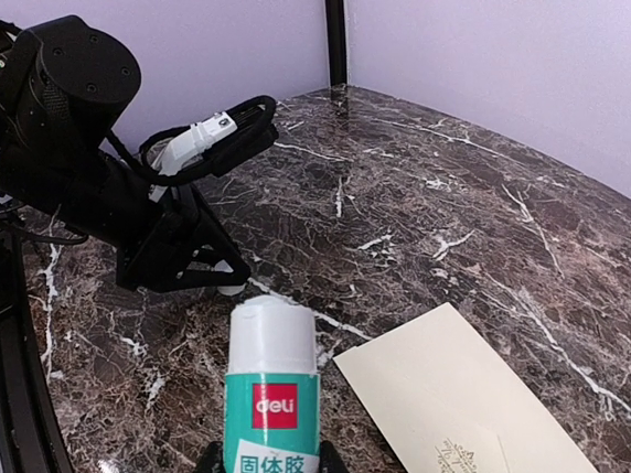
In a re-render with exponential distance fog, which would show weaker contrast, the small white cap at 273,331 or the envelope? the envelope
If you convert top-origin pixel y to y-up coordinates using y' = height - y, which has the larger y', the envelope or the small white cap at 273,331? the small white cap
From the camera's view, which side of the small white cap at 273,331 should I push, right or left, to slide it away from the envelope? right
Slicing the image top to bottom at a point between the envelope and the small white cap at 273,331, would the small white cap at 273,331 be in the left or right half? left
